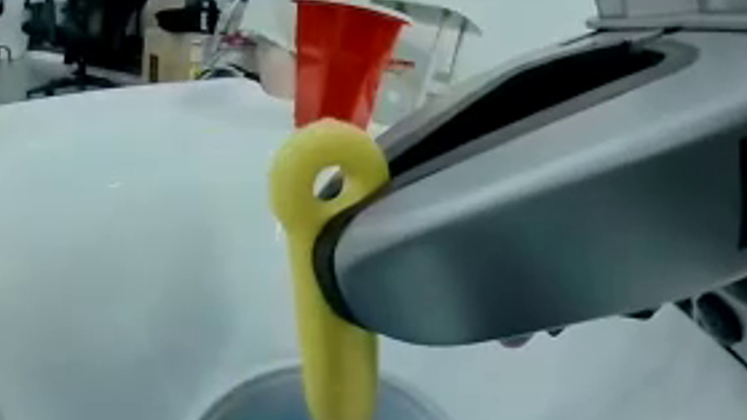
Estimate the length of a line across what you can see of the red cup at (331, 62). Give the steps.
Actual size ≈ 5.5 cm
Edge pixels: (295, 62), (389, 62)
Size in pixels = 389 - 295 = 94 px
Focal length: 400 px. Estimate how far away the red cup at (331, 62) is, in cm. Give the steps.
Depth = focal length * actual size / size in pixels = 400 * 5.5 / 94 = 23.4 cm
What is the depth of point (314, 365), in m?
0.08
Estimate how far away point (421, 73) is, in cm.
151.6
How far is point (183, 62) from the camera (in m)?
1.85
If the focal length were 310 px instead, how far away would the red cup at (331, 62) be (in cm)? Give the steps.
Depth = focal length * actual size / size in pixels = 310 * 5.5 / 94 = 18.1 cm
